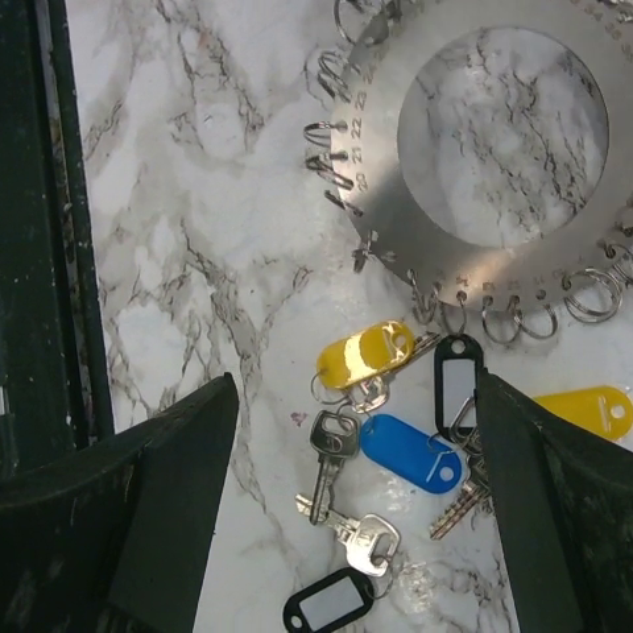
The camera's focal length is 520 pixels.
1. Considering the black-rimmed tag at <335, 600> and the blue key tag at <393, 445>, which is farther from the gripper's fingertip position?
the black-rimmed tag
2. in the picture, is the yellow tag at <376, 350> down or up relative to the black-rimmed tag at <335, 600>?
up
